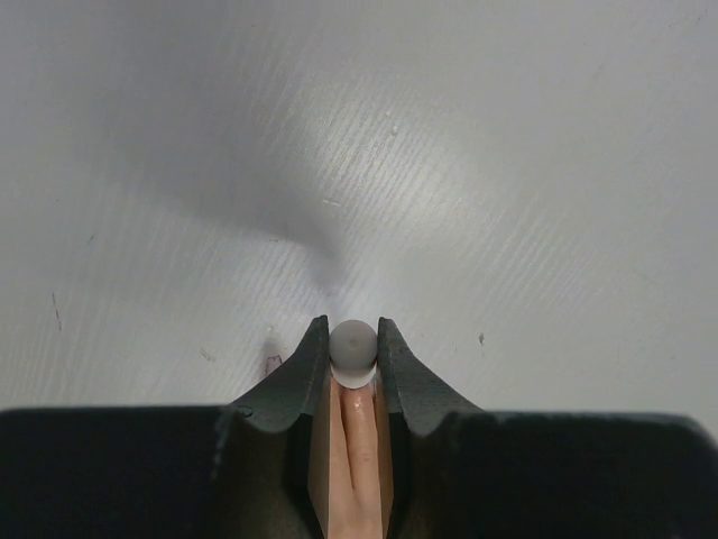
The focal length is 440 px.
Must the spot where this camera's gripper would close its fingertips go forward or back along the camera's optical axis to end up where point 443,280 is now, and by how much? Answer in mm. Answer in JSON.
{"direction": "forward", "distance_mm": 47}

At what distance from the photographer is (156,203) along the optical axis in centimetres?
15.4

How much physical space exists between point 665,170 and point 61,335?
0.262 metres

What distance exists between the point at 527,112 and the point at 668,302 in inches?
5.68

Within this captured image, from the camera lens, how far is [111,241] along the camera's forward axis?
6.20 inches

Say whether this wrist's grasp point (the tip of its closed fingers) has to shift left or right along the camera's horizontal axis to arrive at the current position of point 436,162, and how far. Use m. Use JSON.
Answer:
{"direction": "right", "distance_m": 0.031}

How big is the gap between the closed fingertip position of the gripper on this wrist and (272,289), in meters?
0.048

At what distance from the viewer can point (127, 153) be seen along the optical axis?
5.68 inches

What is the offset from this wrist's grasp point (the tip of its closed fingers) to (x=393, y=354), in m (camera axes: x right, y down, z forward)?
(0.010, 0.002, -0.041)

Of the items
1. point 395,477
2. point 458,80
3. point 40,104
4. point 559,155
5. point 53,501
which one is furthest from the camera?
point 559,155

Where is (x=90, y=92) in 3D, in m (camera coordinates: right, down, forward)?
(-0.083, -0.057, 0.134)

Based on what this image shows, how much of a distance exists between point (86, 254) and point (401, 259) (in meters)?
0.119

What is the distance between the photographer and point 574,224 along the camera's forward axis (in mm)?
196

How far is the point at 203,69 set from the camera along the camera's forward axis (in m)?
0.138

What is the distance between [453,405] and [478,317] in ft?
0.457

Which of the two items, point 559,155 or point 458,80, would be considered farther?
point 559,155

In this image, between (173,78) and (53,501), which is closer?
(53,501)

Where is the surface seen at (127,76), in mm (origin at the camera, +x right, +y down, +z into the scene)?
(-72, -61, 134)

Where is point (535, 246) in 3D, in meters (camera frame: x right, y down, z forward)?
(0.079, -0.013, 0.198)

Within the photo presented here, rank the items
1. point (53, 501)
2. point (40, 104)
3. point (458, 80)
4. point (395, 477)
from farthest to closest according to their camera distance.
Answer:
1. point (458, 80)
2. point (40, 104)
3. point (395, 477)
4. point (53, 501)

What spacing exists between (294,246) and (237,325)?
1.69 inches

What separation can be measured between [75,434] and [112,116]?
135mm

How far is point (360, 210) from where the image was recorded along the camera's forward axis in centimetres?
17.2

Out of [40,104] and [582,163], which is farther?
[582,163]

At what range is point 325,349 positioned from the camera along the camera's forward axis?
116mm

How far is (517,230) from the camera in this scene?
192 mm

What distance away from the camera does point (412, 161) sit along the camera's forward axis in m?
0.166
